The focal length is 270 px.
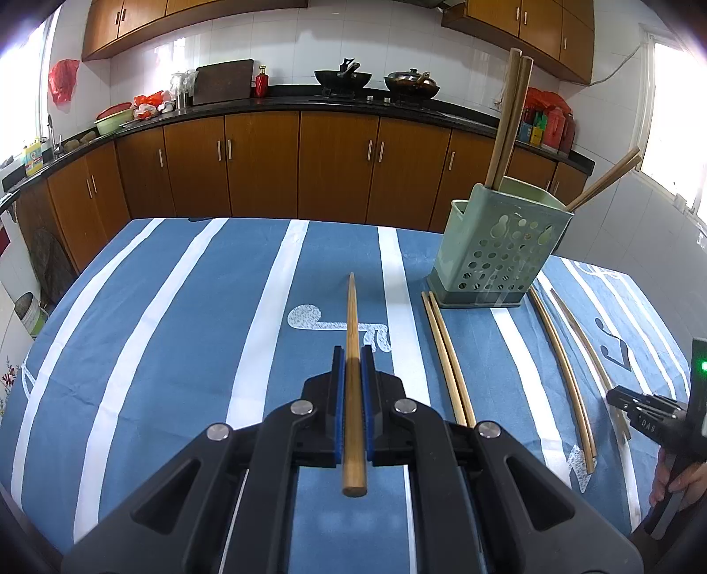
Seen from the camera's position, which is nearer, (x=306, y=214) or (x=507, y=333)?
(x=507, y=333)

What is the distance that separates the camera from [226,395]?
188mm

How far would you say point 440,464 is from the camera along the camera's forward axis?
54mm

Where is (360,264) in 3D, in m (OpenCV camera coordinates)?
(0.010, -0.029, 0.335)

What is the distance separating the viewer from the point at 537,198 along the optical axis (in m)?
0.252

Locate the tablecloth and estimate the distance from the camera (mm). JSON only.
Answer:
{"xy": [177, 331], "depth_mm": 224}

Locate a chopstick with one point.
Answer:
[352,336]

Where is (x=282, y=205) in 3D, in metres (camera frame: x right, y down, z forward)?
(-0.382, -0.445, 1.389)

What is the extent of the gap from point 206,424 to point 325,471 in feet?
0.315

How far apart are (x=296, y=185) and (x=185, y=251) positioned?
3.653ft

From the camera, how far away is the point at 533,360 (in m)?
0.243

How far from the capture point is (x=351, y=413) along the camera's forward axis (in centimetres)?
9.1

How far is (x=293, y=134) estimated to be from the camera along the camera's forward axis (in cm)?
113.3

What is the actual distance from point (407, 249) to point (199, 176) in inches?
52.94

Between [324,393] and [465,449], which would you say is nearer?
[465,449]

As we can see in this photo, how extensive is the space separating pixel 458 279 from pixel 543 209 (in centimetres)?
11.7

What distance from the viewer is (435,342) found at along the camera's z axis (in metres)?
0.254

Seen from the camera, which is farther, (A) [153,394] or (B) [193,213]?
(B) [193,213]

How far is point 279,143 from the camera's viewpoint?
1.157 metres
